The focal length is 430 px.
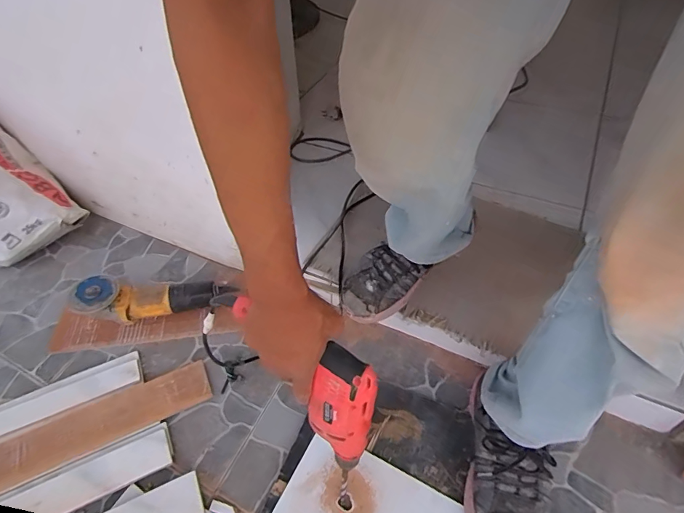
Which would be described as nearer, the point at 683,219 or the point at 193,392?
the point at 683,219

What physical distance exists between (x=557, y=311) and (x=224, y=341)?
58.2 centimetres

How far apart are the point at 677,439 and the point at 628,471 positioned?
0.291 ft

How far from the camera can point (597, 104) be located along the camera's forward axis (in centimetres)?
108.9

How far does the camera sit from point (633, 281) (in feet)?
1.28

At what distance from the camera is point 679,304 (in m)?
0.40

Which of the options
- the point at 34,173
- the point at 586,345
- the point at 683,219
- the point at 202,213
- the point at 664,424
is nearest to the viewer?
the point at 683,219

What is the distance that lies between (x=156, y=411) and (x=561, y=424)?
24.43 inches

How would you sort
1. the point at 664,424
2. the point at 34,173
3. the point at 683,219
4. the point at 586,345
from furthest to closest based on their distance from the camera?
the point at 34,173, the point at 664,424, the point at 586,345, the point at 683,219

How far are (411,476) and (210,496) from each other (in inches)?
12.27

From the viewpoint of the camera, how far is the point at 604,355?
0.47m

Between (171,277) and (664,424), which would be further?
(171,277)

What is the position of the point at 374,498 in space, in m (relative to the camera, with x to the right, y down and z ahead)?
(0.046, 0.360, 0.647)

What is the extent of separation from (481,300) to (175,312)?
0.59 metres

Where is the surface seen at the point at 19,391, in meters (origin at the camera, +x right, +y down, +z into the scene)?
(-0.617, 0.258, 0.772)

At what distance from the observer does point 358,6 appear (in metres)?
0.36

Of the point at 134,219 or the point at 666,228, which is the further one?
the point at 134,219

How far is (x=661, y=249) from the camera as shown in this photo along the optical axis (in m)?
0.37

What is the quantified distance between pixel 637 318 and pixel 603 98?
0.88 m

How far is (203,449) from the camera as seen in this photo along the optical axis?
0.70 m

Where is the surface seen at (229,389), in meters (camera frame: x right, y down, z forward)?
(-0.207, 0.242, 0.768)

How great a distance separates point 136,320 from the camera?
2.827 feet

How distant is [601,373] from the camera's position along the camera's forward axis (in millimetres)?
478
